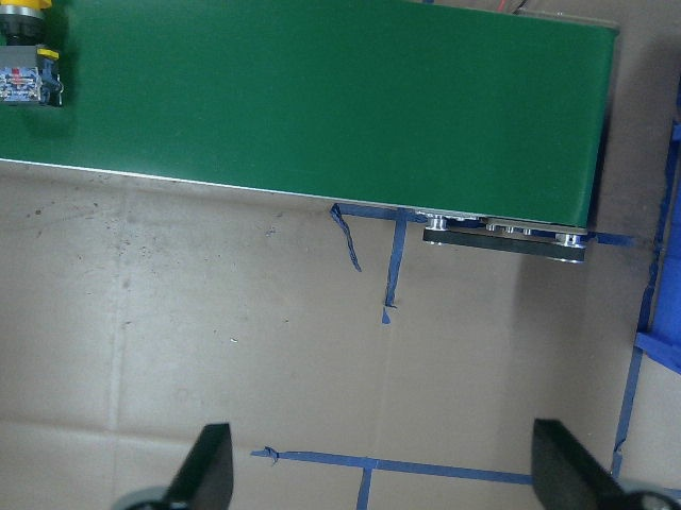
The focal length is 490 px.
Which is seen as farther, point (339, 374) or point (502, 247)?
point (339, 374)

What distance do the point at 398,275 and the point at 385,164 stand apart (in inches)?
4.70

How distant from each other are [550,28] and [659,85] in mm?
145

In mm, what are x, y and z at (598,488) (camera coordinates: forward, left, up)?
(110, -57, -52)

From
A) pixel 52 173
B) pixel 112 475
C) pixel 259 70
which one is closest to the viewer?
pixel 259 70

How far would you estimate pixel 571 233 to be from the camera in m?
0.374

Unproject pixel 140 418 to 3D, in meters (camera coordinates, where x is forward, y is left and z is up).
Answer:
(0.466, 0.190, -0.154)

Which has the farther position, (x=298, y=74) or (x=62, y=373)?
(x=62, y=373)

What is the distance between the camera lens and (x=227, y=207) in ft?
1.458

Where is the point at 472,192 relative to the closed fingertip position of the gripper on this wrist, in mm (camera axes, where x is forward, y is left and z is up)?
(214, -87, 105)

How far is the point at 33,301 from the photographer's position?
454 mm

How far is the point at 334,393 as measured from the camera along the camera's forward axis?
18.26 inches

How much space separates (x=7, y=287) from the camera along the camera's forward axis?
45.2cm

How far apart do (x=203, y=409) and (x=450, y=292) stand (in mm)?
255

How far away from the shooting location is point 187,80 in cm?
36.7

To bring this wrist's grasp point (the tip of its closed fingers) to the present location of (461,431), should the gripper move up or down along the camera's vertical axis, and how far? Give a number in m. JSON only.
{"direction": "down", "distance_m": 0.110}

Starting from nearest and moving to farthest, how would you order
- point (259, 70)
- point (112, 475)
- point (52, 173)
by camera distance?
point (259, 70) → point (52, 173) → point (112, 475)

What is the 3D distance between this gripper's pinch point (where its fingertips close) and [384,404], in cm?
31.7

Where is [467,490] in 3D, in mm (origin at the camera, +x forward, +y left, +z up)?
(475, -120, -226)

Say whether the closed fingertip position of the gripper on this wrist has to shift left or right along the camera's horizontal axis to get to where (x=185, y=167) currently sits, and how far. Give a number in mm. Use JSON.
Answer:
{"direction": "left", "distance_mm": 130}

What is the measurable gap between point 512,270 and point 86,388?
0.410 m

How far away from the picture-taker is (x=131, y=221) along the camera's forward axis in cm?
44.6

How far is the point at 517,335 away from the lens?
0.458 meters

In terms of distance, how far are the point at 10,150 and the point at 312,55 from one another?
9.33 inches

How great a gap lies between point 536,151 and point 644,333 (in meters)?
0.217

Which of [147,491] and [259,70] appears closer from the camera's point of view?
[259,70]

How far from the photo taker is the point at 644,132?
437mm
